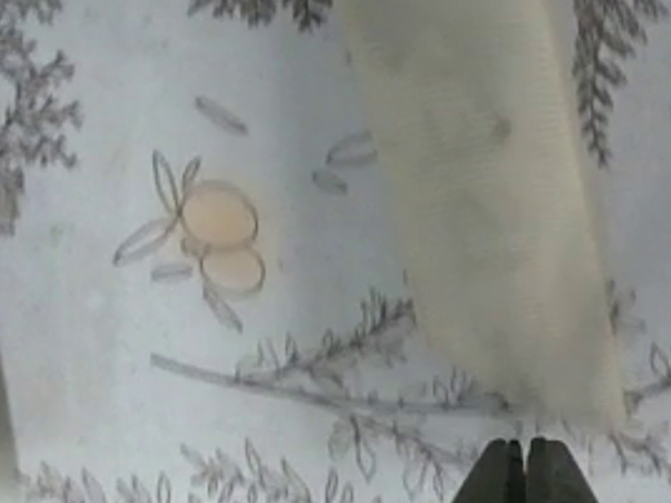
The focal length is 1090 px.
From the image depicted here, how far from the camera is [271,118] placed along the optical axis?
0.141 m

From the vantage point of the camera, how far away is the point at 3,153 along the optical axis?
0.152 m

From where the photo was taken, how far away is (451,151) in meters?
0.137

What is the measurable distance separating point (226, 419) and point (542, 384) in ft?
0.153

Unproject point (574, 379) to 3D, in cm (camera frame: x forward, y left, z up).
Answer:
(14.6, -3.3, -1.8)

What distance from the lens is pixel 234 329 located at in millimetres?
155

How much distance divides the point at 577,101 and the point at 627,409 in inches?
1.76

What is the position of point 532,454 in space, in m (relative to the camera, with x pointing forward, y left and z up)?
(0.135, -0.025, -0.026)

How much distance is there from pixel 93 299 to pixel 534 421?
0.209 feet

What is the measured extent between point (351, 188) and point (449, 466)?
4.4 cm

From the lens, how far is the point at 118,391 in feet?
0.538

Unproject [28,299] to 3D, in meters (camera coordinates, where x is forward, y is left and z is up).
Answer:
(0.161, 0.042, -0.007)

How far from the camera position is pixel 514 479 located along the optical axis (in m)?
0.124

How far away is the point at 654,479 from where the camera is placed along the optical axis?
5.91 inches

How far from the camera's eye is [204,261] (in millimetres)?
152

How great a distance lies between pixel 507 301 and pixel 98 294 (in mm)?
56

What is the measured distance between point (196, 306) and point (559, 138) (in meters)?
0.056

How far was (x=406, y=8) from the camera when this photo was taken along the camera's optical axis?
0.131m
